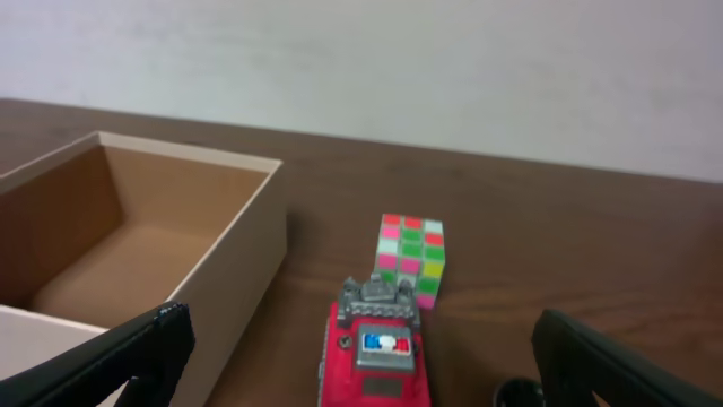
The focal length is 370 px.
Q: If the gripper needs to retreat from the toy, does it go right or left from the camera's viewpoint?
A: left
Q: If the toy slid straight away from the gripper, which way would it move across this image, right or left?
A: right
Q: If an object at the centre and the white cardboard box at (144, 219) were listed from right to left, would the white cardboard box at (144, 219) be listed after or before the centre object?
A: after
